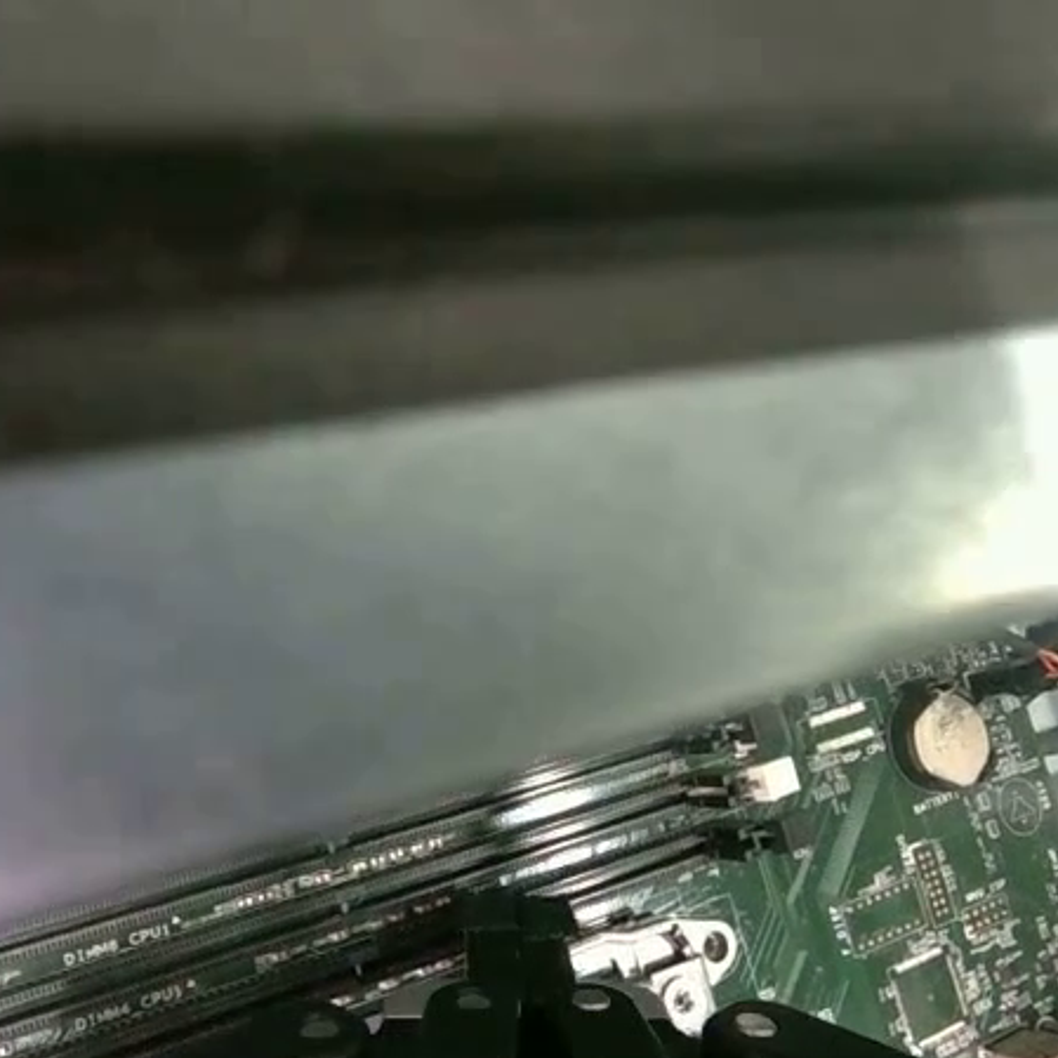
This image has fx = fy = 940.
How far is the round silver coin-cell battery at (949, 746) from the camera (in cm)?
20.0
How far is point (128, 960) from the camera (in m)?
0.15
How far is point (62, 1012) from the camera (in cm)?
14.4
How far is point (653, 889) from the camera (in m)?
0.18
